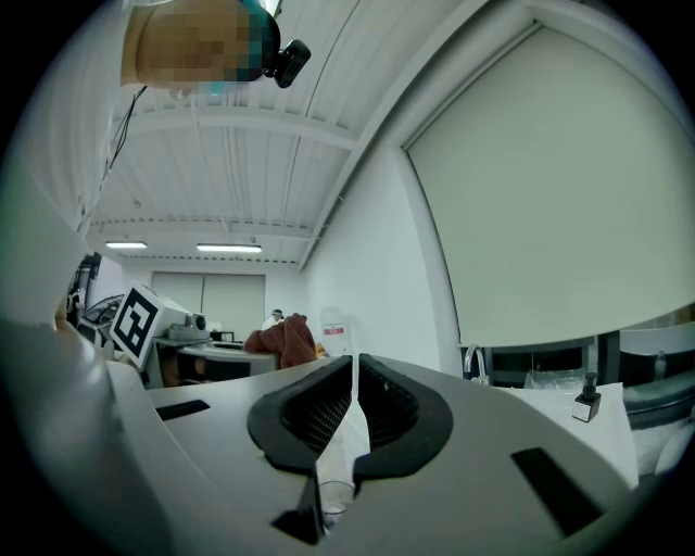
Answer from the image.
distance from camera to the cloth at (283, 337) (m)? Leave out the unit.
0.162
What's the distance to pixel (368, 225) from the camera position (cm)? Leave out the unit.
142.9
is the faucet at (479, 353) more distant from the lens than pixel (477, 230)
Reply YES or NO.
NO.
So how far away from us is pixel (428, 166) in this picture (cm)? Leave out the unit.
101.3
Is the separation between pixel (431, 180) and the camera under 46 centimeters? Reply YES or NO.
NO.
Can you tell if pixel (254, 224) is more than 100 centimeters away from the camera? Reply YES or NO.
YES.
